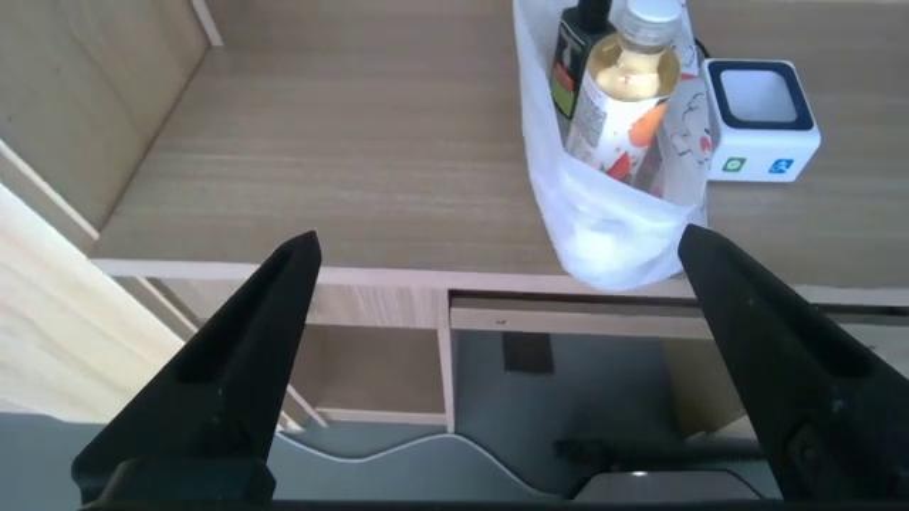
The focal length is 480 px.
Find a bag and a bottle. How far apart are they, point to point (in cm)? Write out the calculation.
Bag: pixel (617, 224), depth ≈ 32.4 cm
Bottle: pixel (629, 80), depth ≈ 33.9 cm
Difference in the image plane ≈ 10.7 cm
Depth difference = 33.9 - 32.4 = 1.5 cm
Total distance = sqrt(difference in the image plane^2 + depth difference^2) = sqrt(10.7^2 + 1.5^2) = 10.8 cm
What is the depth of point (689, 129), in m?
0.376
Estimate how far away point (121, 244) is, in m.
0.426
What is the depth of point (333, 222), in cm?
43.9
